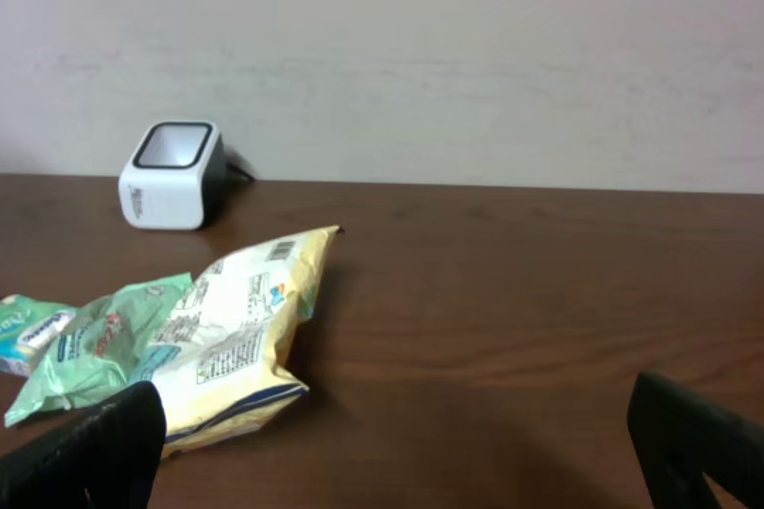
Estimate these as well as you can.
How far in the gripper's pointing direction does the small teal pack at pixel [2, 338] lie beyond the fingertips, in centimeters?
18.1 centimeters
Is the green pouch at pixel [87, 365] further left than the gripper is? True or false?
true
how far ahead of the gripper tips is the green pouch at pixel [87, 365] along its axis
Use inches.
5.9 inches
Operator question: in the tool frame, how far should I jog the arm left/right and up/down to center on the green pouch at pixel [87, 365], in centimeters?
left: 18.2 centimeters / down: 10.6 centimeters
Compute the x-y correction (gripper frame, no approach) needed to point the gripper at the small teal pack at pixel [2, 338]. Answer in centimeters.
left: 26.0 centimeters / down: 10.9 centimeters
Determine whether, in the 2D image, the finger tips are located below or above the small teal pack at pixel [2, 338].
below
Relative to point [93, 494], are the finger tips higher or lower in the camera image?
higher
